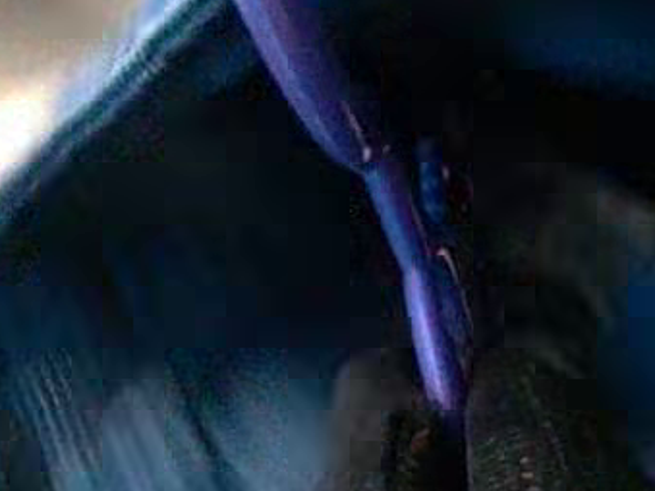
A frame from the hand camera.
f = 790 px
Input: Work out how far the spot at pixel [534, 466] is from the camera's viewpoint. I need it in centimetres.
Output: Approx. 6.2 cm.
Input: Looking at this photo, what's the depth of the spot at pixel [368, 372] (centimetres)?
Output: Approx. 8.3 cm.
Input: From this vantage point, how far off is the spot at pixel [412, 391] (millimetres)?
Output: Approx. 76 mm.
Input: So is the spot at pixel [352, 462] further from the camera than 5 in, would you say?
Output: No.
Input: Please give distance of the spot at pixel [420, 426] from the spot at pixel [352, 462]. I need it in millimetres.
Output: Approx. 8 mm.
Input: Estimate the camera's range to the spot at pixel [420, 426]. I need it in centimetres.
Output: Approx. 7.2 cm.
